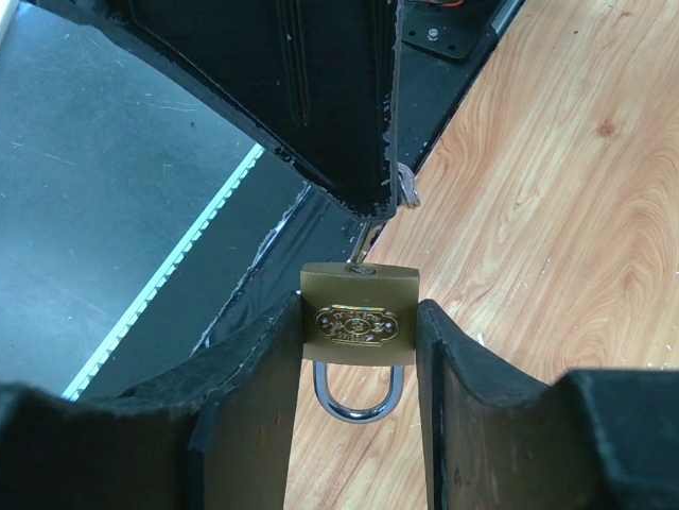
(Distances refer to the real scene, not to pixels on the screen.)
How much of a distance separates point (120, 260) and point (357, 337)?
1.041ft

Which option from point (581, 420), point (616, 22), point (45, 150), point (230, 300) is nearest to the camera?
point (581, 420)

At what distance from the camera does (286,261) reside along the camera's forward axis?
0.350 meters

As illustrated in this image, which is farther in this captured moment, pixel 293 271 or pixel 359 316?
pixel 293 271

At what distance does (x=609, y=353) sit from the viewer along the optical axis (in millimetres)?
284

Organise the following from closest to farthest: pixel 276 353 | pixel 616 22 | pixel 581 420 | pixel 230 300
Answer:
pixel 581 420 < pixel 276 353 < pixel 230 300 < pixel 616 22

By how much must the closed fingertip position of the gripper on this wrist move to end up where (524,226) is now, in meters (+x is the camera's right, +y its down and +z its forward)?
(0.131, -0.038, 0.178)

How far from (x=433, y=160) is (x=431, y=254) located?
0.082 m

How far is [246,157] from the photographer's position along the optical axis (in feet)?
1.283

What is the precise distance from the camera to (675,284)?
11.49 inches

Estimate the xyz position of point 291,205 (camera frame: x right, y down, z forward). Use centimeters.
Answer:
(-3.7, -3.9, 36.5)

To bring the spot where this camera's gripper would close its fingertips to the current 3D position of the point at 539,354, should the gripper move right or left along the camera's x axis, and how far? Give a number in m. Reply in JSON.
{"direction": "right", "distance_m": 0.126}

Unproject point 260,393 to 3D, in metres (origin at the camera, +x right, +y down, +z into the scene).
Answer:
(-0.013, 0.022, 0.075)

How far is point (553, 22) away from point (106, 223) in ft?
1.408

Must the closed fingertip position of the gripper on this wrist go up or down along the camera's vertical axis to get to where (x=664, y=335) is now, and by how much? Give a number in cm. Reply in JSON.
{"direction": "down", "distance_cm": 3.6}

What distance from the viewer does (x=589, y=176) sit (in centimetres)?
33.3

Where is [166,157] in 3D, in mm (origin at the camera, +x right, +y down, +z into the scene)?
(-149, -84, 406)

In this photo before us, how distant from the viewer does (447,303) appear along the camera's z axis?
0.315m

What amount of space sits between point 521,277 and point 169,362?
10.11 inches

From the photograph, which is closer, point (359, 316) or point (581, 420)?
point (581, 420)

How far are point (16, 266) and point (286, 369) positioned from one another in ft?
1.288

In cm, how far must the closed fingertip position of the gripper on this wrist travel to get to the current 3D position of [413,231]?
20.1

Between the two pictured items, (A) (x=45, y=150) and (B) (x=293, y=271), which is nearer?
(B) (x=293, y=271)

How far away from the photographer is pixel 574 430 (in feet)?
0.104

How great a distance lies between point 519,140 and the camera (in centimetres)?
35.6

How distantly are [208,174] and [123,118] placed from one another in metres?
0.114

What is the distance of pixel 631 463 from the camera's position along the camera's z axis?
30 mm
